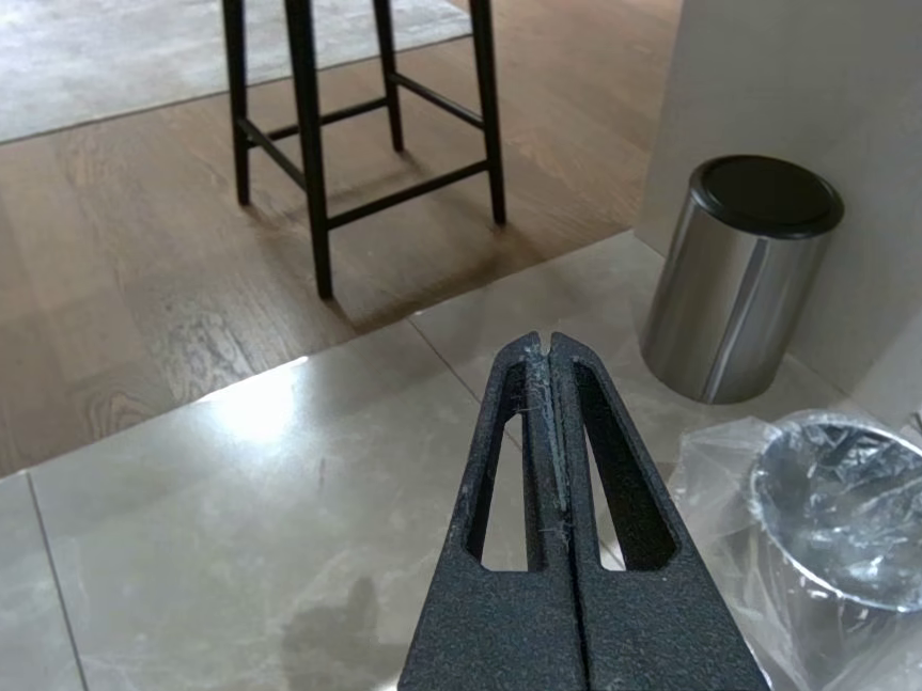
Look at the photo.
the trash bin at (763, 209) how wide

Probably around 203 mm.

